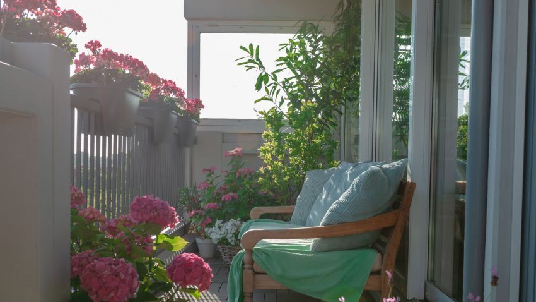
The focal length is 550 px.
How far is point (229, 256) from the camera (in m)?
4.59
